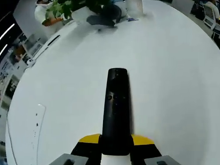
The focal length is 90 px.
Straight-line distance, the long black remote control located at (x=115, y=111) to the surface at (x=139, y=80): 0.084 meters.
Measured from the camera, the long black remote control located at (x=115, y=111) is 0.120 meters away.
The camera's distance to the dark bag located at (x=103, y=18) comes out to 0.281 meters.
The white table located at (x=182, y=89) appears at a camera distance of 0.134 meters.
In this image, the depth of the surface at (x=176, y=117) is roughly 0.114 meters.
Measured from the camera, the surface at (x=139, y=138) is 0.081 meters away.
